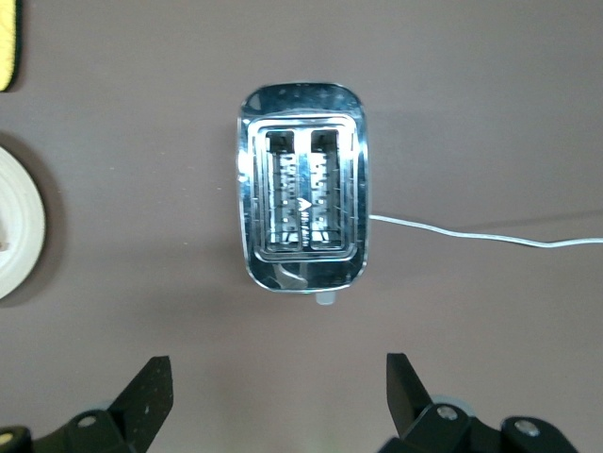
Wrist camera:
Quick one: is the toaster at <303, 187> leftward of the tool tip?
Nope
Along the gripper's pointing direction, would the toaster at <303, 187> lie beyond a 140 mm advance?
Yep
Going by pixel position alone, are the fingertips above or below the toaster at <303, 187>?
Below
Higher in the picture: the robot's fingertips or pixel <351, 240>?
Pixel <351, 240>
